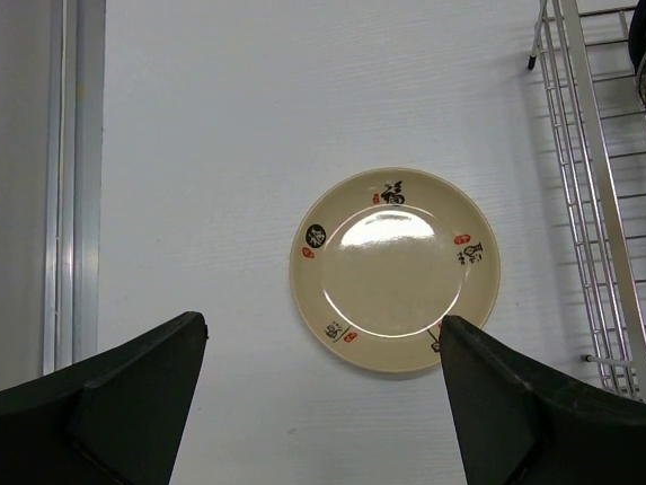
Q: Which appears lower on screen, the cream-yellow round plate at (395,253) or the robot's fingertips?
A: The robot's fingertips.
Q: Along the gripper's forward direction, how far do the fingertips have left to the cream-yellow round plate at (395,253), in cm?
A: Roughly 14.4 centimeters.
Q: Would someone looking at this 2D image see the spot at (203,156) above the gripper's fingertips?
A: Yes.
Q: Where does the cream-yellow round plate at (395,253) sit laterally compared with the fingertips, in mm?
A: Right by 50 millimeters.
